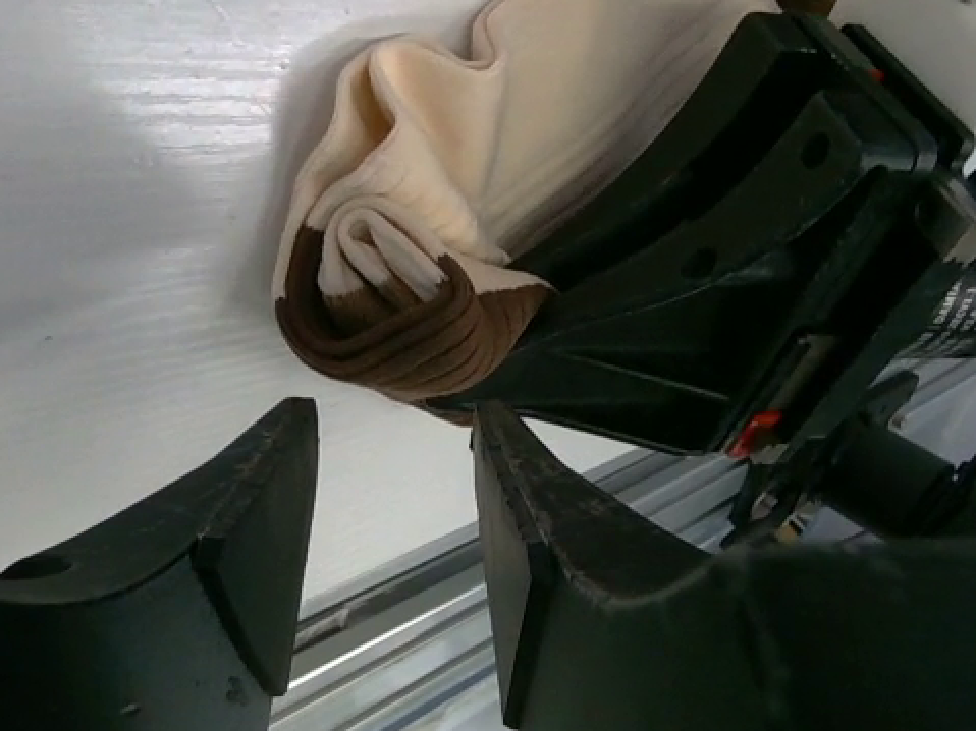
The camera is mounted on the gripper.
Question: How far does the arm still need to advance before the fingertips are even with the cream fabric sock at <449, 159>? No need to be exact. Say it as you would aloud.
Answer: eight centimetres

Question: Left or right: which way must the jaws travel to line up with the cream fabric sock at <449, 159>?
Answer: right

